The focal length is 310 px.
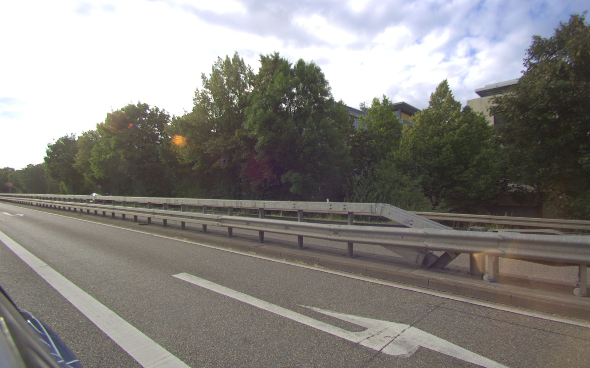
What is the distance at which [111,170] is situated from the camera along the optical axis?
139 feet

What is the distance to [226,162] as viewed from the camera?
967 inches

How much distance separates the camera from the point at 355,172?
33.1m

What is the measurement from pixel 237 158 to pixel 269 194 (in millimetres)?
3800

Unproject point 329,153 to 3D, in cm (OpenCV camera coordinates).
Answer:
(281, -203, 2183)

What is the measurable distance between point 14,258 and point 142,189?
36.1 meters

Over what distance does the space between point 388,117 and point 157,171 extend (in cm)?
2835

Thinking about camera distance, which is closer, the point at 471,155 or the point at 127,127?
the point at 471,155

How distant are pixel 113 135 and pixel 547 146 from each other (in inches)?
1770

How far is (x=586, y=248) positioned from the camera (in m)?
3.65

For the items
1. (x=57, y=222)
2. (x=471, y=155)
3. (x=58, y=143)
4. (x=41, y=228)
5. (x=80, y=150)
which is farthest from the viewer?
(x=58, y=143)

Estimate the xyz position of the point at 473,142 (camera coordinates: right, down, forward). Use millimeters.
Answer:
(13569, -2940, 22737)

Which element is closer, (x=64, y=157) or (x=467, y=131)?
(x=467, y=131)

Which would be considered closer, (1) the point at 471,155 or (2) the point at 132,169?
(1) the point at 471,155

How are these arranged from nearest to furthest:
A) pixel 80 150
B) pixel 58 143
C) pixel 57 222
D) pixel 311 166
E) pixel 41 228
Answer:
pixel 41 228 < pixel 57 222 < pixel 311 166 < pixel 80 150 < pixel 58 143

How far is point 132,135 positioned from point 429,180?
34950mm

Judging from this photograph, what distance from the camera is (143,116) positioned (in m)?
42.4

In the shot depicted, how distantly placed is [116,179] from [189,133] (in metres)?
23.5

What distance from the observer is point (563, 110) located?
1281cm

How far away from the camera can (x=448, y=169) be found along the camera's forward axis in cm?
2313

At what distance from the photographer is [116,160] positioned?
39.6 m

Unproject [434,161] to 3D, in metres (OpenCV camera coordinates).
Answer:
(11.14, -1.61, 23.67)

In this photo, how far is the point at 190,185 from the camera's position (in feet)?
107
